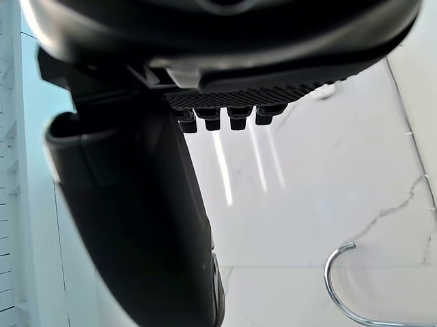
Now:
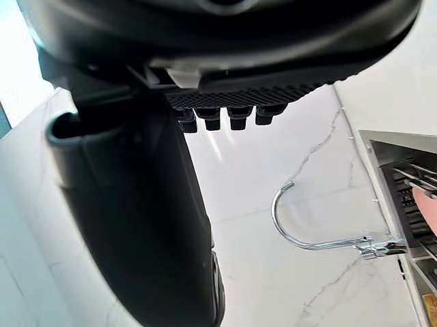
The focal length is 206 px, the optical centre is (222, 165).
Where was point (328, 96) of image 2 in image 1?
[408, 159]
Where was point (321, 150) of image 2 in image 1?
[393, 215]
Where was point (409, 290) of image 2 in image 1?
out of view
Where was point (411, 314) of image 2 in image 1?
out of view
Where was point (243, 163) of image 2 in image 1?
[299, 210]
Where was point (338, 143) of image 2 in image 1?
[415, 212]
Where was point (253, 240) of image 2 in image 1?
[298, 296]
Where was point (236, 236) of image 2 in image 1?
[279, 286]
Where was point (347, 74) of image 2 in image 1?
on the gripper
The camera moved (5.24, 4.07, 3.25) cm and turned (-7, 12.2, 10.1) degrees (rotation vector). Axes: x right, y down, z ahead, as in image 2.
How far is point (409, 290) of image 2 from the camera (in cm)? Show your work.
Same point in image 1: out of view, so can't triangulate
Estimated depth ~ 63.7 cm
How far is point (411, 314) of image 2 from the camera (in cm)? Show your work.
Same point in image 1: out of view, so can't triangulate
Estimated depth ~ 64.9 cm
